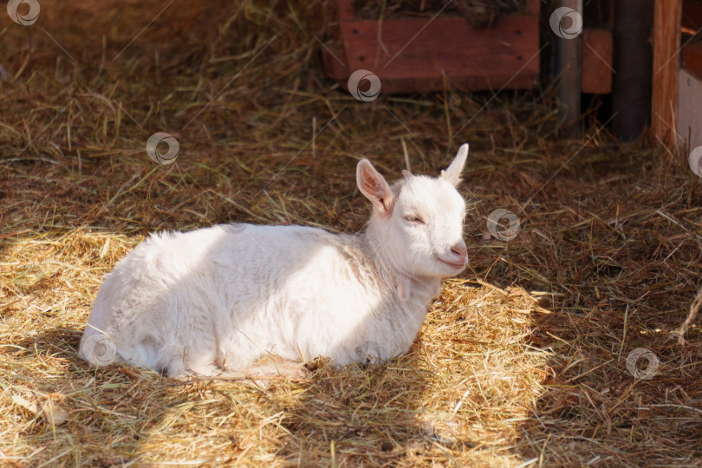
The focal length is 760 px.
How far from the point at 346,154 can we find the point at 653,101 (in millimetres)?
2457

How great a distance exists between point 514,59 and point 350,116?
1442 mm

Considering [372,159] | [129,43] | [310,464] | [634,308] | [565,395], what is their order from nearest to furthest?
[310,464] < [565,395] < [634,308] < [372,159] < [129,43]

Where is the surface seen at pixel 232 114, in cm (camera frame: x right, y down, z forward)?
(-101, -102, 649)

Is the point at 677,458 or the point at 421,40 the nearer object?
the point at 677,458

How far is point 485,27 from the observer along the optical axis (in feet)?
19.9

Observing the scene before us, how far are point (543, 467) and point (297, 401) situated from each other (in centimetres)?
107

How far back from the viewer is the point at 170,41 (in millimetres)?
7176

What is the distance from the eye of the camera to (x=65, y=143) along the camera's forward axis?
19.0ft

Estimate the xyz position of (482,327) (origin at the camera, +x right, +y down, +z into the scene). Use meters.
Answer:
(0.70, 0.50, 4.05)

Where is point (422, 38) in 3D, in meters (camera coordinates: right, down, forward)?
(0.58, -1.58, 6.11)

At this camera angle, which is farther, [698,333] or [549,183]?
[549,183]

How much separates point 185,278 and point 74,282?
1.14m

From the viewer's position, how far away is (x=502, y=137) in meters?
6.17

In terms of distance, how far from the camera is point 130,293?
355 cm

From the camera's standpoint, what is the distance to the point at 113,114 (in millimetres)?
6105

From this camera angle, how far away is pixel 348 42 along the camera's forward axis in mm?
6066

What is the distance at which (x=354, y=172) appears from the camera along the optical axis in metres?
5.71

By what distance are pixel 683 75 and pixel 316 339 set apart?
138 inches

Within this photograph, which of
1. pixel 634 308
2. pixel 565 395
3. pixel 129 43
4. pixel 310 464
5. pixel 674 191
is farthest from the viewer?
pixel 129 43

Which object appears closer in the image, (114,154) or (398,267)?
(398,267)

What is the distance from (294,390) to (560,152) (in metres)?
3.45

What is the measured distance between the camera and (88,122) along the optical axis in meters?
6.02
